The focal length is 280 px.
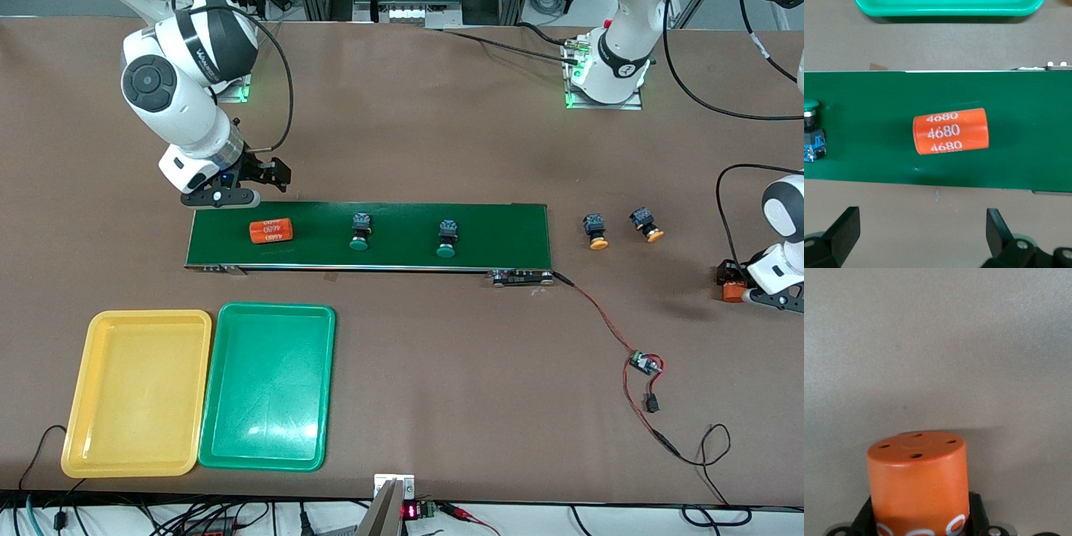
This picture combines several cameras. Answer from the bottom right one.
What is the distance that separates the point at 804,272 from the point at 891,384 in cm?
7.0

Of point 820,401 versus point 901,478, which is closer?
point 901,478

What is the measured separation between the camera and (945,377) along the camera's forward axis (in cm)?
14.6

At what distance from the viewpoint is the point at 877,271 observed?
139mm

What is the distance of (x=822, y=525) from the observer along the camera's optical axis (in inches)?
6.34

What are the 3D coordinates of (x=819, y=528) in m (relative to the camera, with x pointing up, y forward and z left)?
(-0.072, 0.161, 0.067)

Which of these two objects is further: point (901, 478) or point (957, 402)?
point (957, 402)

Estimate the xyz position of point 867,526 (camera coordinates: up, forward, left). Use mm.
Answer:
(-56, 128, 32)

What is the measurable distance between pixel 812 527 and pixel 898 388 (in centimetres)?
9.5

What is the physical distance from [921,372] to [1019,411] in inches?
2.16

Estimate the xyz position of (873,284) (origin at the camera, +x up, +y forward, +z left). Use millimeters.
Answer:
(58, 140, 32)

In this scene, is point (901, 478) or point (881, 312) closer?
point (901, 478)

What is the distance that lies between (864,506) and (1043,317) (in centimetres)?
13.1

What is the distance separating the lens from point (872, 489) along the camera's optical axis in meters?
0.126

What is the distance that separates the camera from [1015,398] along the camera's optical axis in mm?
147

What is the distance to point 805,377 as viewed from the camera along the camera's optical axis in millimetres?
148

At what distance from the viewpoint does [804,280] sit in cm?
14.0

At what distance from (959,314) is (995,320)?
1.8cm

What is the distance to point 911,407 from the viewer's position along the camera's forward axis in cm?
14.9

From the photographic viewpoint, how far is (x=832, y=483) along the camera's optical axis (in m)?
0.157

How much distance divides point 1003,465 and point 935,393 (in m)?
0.054
